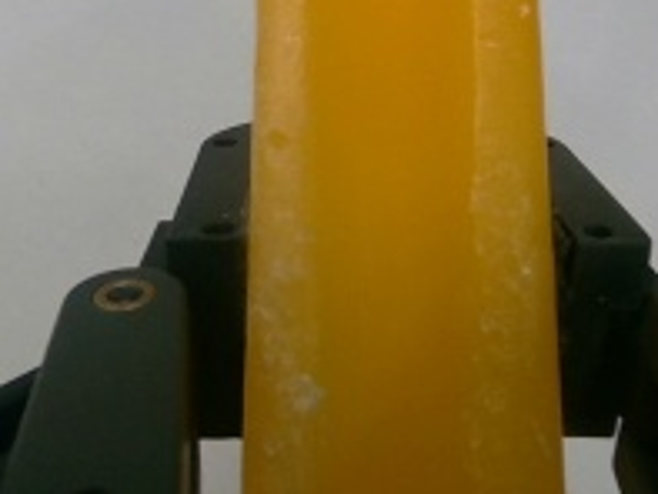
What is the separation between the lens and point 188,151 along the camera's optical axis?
209 millimetres

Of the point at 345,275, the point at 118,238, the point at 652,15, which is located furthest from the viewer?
the point at 652,15

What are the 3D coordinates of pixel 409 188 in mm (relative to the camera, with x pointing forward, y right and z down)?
(78, 9, -6)

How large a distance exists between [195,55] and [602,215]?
160 millimetres

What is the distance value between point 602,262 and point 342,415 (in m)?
0.033

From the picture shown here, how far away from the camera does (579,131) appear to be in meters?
0.220

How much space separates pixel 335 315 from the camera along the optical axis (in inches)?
2.98

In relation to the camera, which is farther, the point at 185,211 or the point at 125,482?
the point at 185,211

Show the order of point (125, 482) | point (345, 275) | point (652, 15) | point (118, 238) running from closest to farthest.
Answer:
point (125, 482) < point (345, 275) < point (118, 238) < point (652, 15)

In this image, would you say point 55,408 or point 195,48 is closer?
point 55,408

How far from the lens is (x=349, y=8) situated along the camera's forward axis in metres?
0.081

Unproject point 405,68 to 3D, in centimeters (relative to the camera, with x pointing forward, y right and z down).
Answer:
(8.0, 0.9, -2.0)

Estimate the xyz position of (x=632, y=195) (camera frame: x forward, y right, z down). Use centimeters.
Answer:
(21.7, 9.2, -1.6)

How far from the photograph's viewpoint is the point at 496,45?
81 millimetres

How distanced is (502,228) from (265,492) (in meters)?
0.036

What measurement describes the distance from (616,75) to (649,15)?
27 mm

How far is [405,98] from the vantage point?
0.262 feet

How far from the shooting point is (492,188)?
0.078 meters

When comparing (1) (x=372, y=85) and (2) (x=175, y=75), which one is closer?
(1) (x=372, y=85)

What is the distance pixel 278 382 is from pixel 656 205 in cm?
17.8

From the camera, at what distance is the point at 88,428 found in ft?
0.196

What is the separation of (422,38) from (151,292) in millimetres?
41

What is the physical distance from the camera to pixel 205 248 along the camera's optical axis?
0.083 metres
